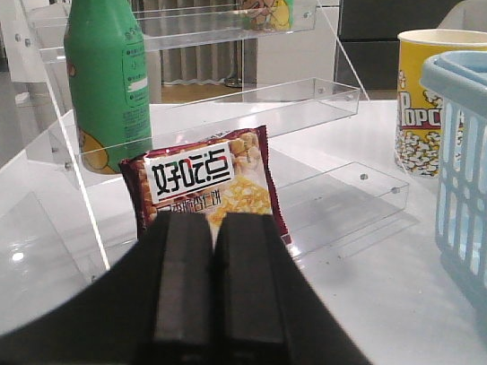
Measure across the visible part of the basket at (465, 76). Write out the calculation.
Real span ≈ 20.6 cm
Opposite edges: (461, 51), (461, 285)
Span in pixels = 285 - 51 = 234 px
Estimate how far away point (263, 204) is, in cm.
40.9
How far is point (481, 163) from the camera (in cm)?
33.3
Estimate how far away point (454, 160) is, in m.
0.373
